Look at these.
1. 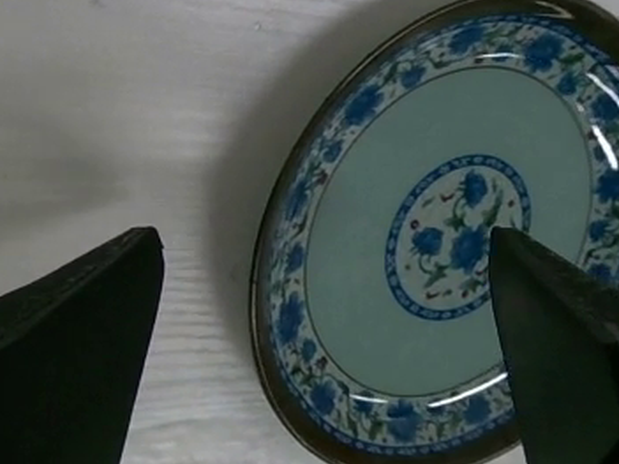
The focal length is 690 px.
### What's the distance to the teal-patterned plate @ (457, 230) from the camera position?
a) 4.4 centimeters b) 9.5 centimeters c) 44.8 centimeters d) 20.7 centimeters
d

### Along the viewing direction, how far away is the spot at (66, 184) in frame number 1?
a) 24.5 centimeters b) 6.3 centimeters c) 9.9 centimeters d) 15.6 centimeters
d

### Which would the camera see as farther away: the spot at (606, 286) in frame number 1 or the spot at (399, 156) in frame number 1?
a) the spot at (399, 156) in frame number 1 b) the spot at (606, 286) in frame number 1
a

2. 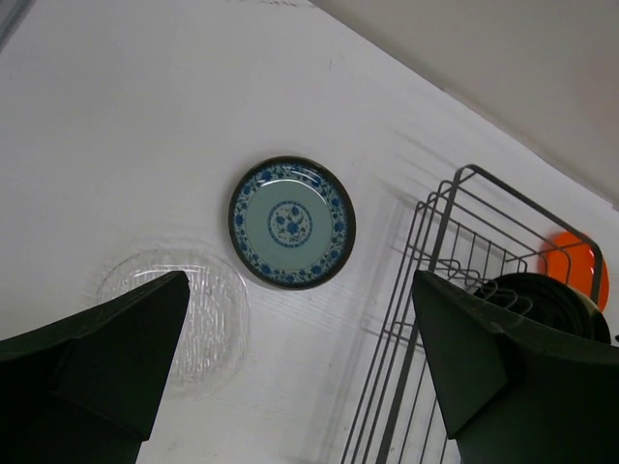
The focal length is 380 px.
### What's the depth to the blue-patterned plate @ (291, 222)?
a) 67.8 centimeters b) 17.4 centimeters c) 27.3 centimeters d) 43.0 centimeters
d

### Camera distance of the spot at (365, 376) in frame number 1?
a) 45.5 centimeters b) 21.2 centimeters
b

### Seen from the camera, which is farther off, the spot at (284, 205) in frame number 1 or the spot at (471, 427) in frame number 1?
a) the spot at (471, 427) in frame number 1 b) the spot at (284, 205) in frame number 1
a

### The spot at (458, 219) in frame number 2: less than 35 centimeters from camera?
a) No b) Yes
a

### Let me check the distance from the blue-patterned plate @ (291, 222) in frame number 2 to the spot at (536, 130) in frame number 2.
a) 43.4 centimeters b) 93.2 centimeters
a

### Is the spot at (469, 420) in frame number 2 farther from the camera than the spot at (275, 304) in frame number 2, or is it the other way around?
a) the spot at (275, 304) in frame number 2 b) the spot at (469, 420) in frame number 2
a

